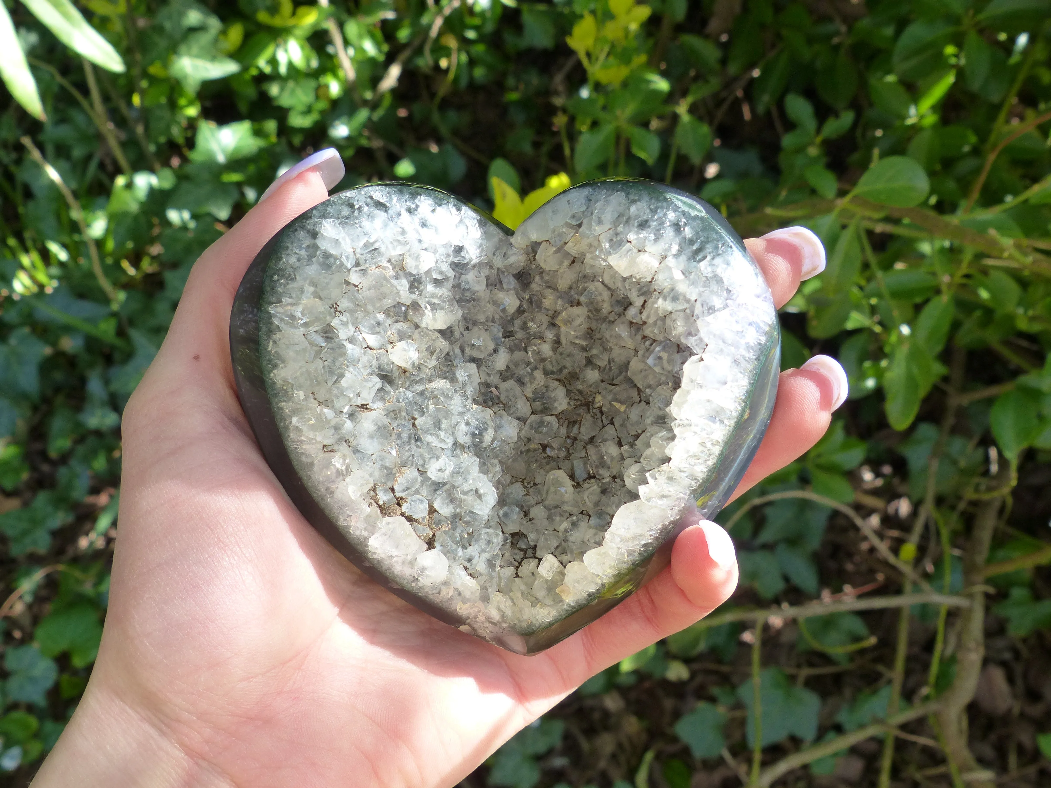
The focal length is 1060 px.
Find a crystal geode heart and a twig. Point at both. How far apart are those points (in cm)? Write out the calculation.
Crystal geode heart: at (508, 390), depth ~ 24.3 cm
Twig: at (837, 608), depth ~ 30.6 cm
Gap across the image ~ 11.3 cm
Depth gap = 30.6 - 24.3 = 6.3 cm
Distance = sqrt(gap across the image**2 + depth gap**2) = sqrt(11.3**2 + 6.3**2) = 12.9 cm
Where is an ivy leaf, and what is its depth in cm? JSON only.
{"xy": [780, 708], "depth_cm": 32.6}
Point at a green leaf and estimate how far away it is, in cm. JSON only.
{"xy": [907, 383], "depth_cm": 26.5}
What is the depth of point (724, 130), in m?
0.37
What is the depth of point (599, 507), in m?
0.23
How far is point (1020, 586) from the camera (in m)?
0.33
